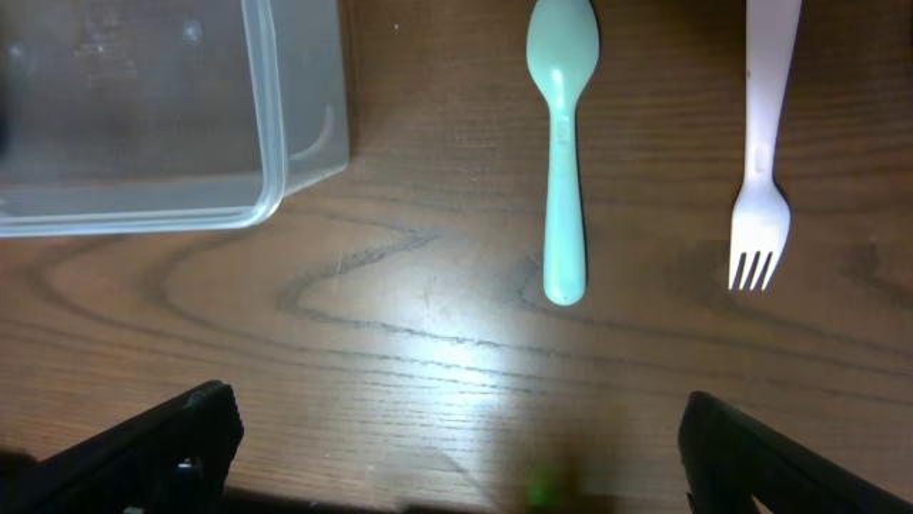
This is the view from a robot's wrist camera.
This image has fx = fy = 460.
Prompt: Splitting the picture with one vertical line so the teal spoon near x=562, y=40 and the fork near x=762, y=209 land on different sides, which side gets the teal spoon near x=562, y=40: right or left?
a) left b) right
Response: a)

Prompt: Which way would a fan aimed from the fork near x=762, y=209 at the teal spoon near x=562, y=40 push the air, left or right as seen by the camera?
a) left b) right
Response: a)

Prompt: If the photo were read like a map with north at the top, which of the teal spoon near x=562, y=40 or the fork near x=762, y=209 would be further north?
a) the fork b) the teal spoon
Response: b)

